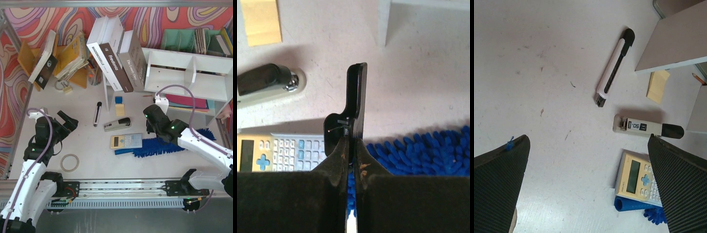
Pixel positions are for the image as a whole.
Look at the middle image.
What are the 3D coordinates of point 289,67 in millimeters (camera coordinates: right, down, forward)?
(-93, -71, 290)

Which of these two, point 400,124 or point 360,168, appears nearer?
point 360,168

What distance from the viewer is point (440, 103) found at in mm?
265

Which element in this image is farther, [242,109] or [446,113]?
[242,109]

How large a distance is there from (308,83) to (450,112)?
20.1 centimetres

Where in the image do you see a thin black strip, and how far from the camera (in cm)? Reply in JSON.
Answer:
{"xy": [356, 96], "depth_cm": 14.5}

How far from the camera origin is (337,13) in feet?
0.92

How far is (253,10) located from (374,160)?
11.80 inches

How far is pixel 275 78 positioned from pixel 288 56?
0.07 m

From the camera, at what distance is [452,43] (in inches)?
10.29

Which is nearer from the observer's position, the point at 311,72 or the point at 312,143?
the point at 312,143

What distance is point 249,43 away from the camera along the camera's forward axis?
293 millimetres

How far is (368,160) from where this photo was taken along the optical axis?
9.8 cm

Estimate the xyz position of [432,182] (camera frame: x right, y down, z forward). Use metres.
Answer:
(0.014, 0.011, 0.034)

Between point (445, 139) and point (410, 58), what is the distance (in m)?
0.12

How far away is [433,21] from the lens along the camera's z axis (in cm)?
26.4

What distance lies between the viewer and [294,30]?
0.29 meters

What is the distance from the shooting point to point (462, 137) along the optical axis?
0.770ft
